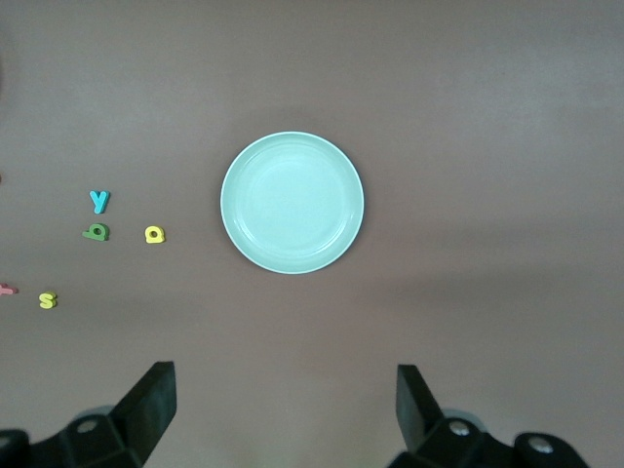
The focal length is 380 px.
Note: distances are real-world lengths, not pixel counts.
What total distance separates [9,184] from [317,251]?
0.455 metres

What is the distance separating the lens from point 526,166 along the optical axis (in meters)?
0.538

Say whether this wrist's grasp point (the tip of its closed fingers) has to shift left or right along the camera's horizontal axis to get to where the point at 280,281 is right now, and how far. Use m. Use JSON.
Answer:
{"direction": "left", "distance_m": 0.041}

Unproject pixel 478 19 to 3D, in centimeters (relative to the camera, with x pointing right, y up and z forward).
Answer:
(21.8, 28.8, 49.8)

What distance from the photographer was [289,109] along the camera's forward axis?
1.706 feet

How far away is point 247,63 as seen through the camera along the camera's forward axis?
507 millimetres

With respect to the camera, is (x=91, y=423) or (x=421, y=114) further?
(x=421, y=114)

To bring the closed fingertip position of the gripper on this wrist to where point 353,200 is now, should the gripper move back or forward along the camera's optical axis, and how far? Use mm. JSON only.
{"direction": "forward", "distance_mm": 368}

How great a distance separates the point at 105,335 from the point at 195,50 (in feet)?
1.473

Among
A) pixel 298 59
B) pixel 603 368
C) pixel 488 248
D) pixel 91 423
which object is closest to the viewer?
pixel 91 423

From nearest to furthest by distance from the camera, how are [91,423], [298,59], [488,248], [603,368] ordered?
[91,423] < [298,59] < [488,248] < [603,368]

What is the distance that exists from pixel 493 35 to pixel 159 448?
818mm

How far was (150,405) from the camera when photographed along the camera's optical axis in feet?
0.416

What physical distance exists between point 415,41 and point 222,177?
32.3cm

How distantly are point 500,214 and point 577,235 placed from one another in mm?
124

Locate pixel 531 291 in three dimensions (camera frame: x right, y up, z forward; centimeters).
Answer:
(33.5, -8.5, 57.7)

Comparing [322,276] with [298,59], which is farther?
[322,276]

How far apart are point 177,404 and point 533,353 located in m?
0.582

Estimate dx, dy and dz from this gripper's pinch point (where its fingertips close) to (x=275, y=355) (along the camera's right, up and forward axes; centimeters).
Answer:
(-5.1, -13.0, 43.3)

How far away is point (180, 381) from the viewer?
0.607 m

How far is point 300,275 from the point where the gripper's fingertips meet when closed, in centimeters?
40.6

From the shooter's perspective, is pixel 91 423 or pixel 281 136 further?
pixel 281 136

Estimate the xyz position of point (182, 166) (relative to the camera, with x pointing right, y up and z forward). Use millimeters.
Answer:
(-187, 99, 535)

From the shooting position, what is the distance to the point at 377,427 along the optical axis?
62.5cm

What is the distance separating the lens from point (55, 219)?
55.0cm

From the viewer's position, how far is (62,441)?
0.101 m

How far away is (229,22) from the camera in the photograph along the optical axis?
496mm
